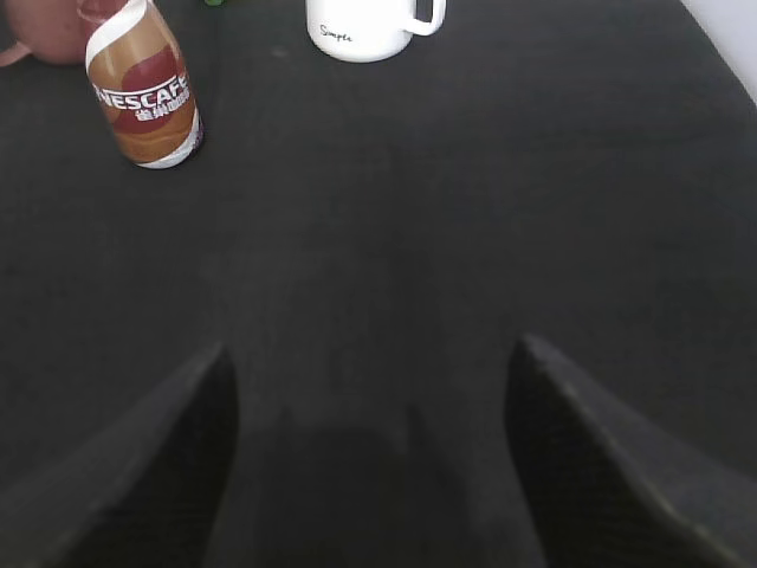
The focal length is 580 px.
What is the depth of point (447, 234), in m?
0.323
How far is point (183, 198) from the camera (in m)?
0.342
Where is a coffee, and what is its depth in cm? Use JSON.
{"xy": [144, 92], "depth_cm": 30.6}
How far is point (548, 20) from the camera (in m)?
0.438
